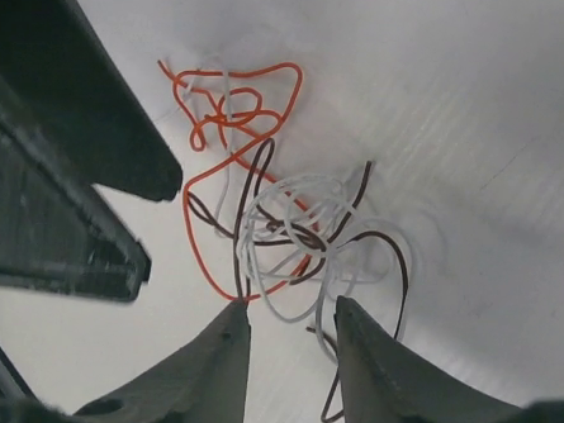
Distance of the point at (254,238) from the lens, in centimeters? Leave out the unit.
22.2

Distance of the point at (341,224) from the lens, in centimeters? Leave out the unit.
19.9

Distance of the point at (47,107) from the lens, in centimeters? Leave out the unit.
14.6

